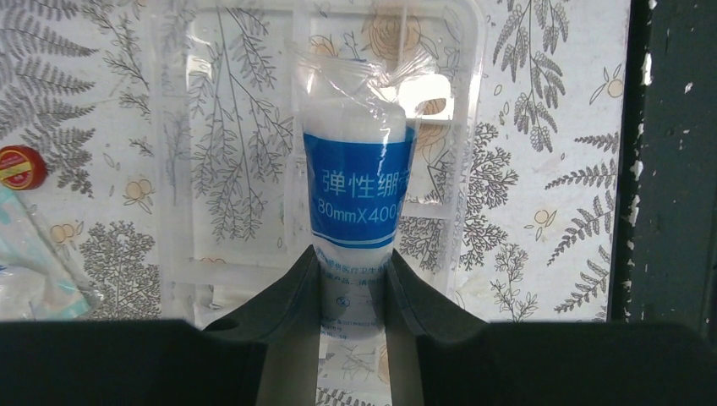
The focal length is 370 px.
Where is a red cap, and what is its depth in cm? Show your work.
Pixel: (19, 166)
Edges: (23, 146), (23, 189)
Apparent span = 189 − 146 = 43 px
True span ≈ 2.5 cm
Depth = focal length × true span / apparent span = 370 × 2.5 / 43 = 21.5 cm
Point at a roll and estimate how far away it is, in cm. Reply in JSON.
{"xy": [358, 182], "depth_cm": 10.5}
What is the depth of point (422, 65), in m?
0.19
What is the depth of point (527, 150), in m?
0.19
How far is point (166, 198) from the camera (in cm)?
21.1
